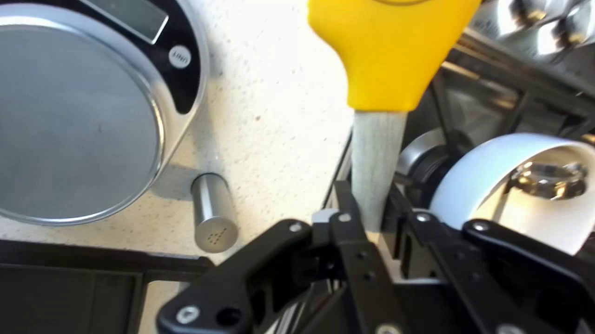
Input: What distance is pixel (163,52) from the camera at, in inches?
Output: The distance between the lens and pixel (163,52) is 9.7 inches.
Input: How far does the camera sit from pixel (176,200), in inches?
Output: The range from the camera to pixel (176,200) is 12.6 inches.
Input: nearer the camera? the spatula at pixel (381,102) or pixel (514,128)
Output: Out of the spatula at pixel (381,102) and pixel (514,128), closest to the camera is the spatula at pixel (381,102).
